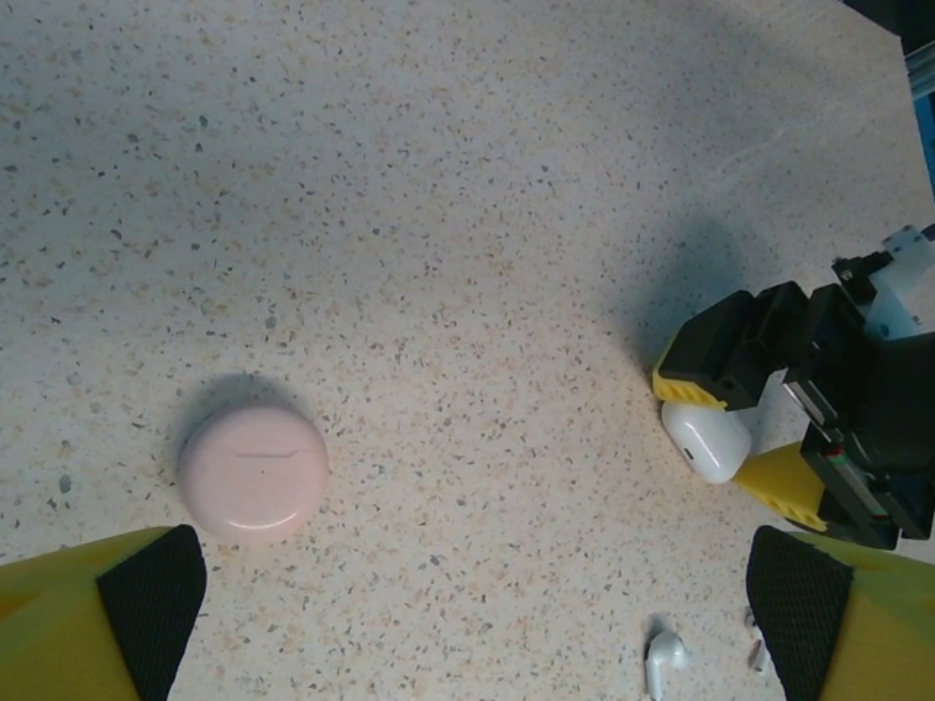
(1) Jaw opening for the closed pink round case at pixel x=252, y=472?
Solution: Approximately 48 millimetres.
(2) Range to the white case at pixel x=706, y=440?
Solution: Approximately 306 millimetres.
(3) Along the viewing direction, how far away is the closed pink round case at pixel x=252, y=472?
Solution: Approximately 190 millimetres.
